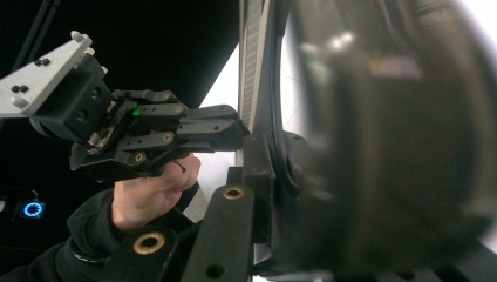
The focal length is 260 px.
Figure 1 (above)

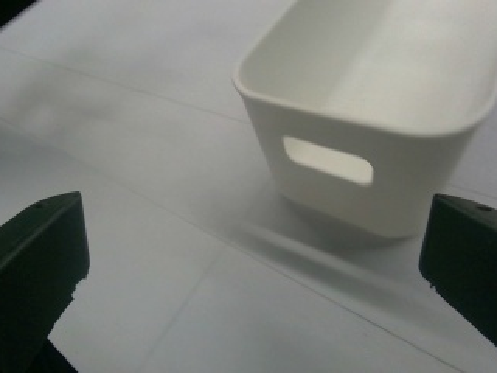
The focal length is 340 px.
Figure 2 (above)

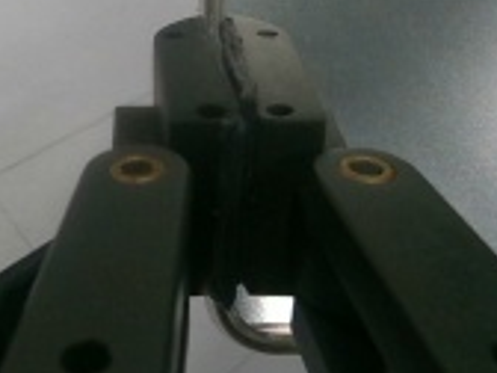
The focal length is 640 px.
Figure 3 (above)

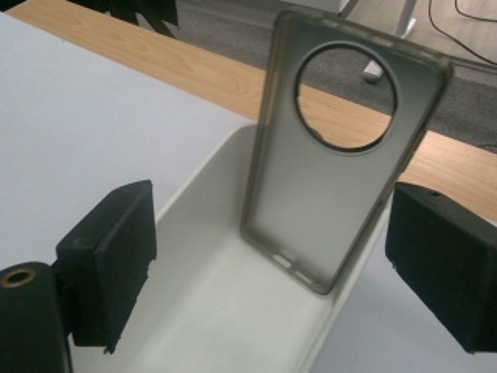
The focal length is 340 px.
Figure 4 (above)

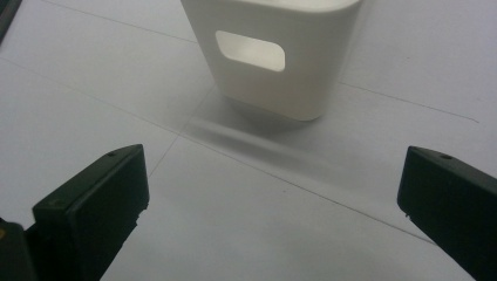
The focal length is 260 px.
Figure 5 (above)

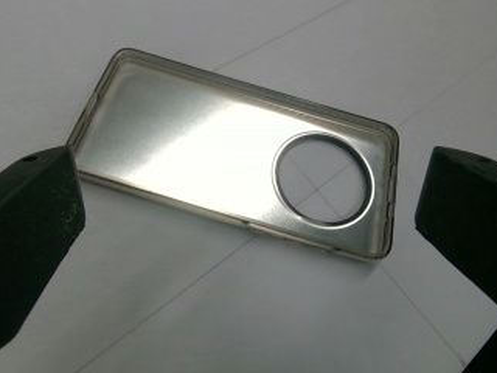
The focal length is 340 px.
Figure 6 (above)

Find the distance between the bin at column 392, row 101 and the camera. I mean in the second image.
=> The z-distance from the camera to the bin at column 392, row 101 is 24.4 cm.
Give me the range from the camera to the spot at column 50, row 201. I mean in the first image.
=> Judging by eye, the spot at column 50, row 201 is 98.3 cm from the camera.
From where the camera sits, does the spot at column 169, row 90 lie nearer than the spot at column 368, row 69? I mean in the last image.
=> yes
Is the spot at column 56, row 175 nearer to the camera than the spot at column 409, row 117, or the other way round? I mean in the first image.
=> For the spot at column 409, row 117 versus the spot at column 56, row 175, closer to the camera is the spot at column 409, row 117.
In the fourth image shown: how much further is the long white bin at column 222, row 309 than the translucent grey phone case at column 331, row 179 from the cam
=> Subtracting the depth of the translucent grey phone case at column 331, row 179 from that of the long white bin at column 222, row 309 gives 4.2 cm.
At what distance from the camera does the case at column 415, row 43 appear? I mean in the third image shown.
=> The camera is separated from the case at column 415, row 43 by 16.5 cm.
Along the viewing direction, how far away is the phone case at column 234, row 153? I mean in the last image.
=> The phone case at column 234, row 153 is at a depth of 18.3 cm.
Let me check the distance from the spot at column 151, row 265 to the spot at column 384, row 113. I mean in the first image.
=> Straight-line distance, the spot at column 151, row 265 to the spot at column 384, row 113: 23.8 cm.
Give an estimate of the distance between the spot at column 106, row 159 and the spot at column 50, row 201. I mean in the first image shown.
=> In the real scene, the spot at column 106, row 159 and the spot at column 50, row 201 are separated by 108.3 cm, point to point.
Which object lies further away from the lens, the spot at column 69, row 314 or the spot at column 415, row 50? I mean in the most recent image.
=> Comparing how far the spot at column 69, row 314 and the spot at column 415, row 50 are from the camera, the farther is the spot at column 415, row 50.
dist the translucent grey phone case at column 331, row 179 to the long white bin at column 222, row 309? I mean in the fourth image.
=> Measured in 3D, the distance from the translucent grey phone case at column 331, row 179 to the long white bin at column 222, row 309 is 11.7 cm.
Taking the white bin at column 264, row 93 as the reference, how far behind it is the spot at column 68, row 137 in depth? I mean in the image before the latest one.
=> Measured from the camera, the spot at column 68, row 137 sits behind the white bin at column 264, row 93 by 3.9 cm.
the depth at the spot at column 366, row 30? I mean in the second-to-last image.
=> Looking through the camera, the spot at column 366, row 30 is about 22.6 cm away.
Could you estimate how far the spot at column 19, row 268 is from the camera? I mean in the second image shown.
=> The camera is separated from the spot at column 19, row 268 by 5.9 cm.
